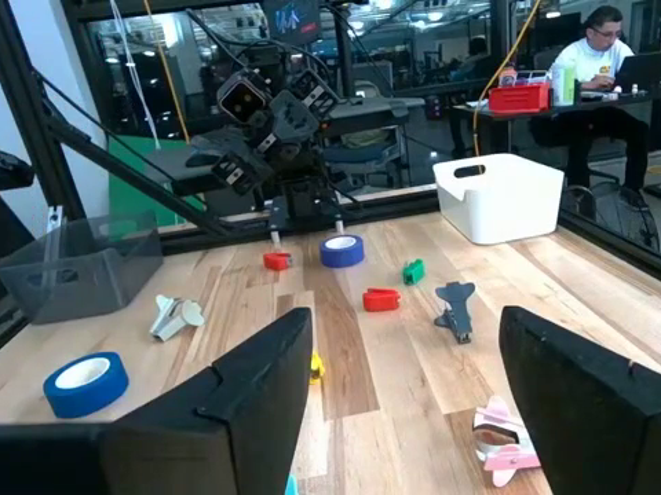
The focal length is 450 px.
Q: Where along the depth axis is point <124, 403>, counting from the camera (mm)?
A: roughly 405 millimetres
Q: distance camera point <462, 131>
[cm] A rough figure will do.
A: roughly 325 centimetres
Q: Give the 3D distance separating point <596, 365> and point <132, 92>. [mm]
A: roughly 4131 millimetres
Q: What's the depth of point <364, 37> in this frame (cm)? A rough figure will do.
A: roughly 349 centimetres
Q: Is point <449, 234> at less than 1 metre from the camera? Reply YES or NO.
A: YES
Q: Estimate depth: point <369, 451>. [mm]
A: roughly 303 millimetres
